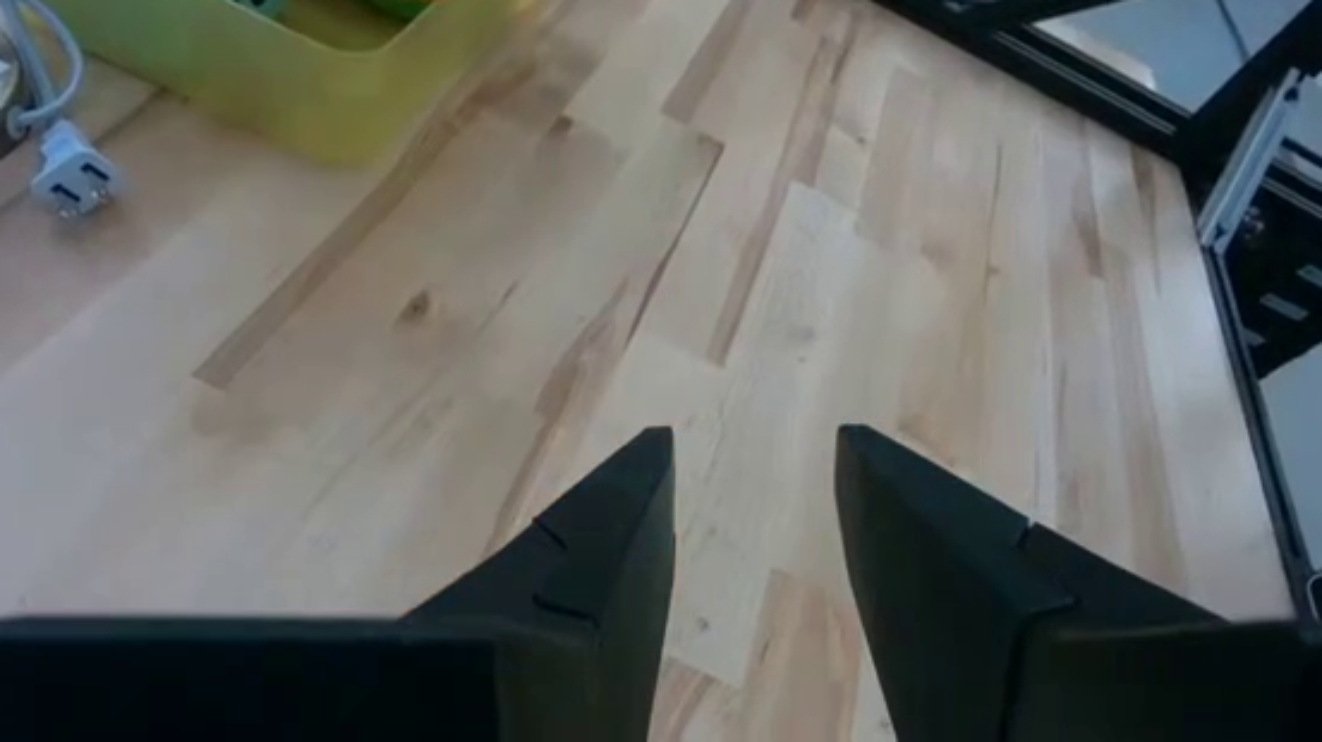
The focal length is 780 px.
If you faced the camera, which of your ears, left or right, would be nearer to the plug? Right.
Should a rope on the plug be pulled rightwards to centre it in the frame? Yes.
